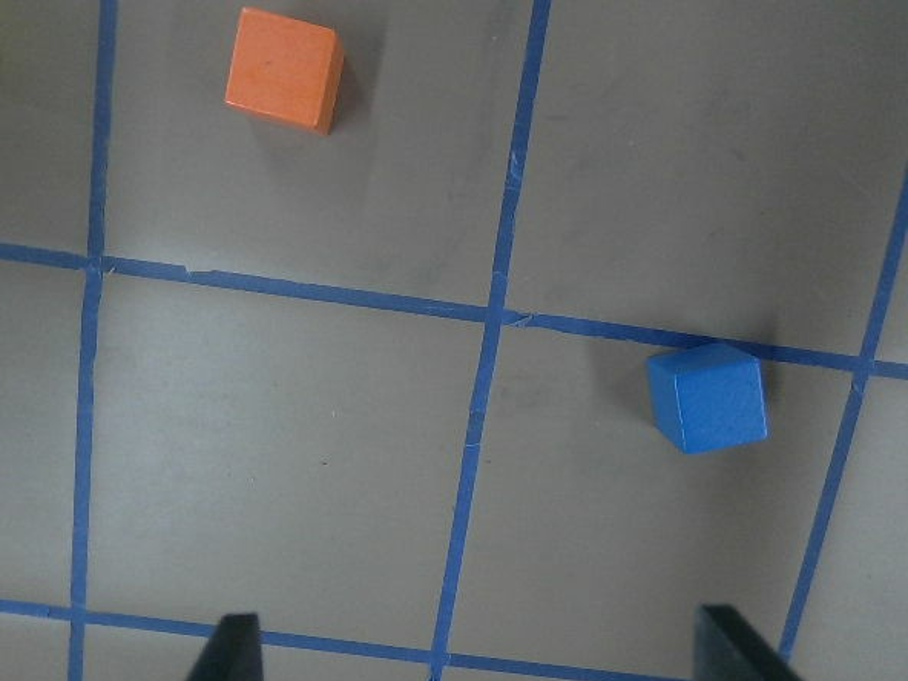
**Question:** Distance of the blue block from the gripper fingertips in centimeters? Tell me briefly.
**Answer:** The gap is 28.8 centimeters.

